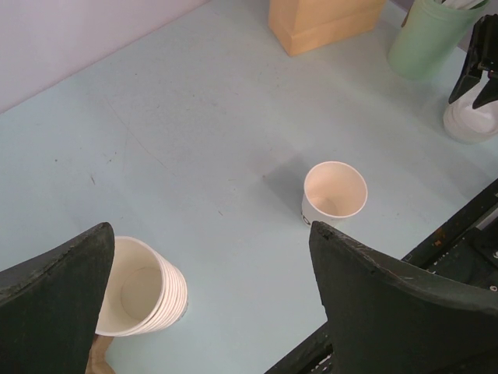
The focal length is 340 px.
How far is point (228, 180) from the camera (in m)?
0.610
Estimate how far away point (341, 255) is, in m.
0.111
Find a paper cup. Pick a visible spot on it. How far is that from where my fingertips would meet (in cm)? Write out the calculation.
Where the fingertips would meet: at (211, 228), depth ≈ 14.9 cm
Paper cup: at (335, 185), depth ≈ 52.7 cm
Ahead = object depth - fingertip depth = 52.7 - 14.9 = 37.8 cm
Right of the fingertips ≈ 19.2 cm
Down from the fingertips ≈ -2.3 cm
Distance = √(ahead² + right² + down²) = √(37.8² + 19.2² + (-2.3)²) = 42.5 cm
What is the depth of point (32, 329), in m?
0.082
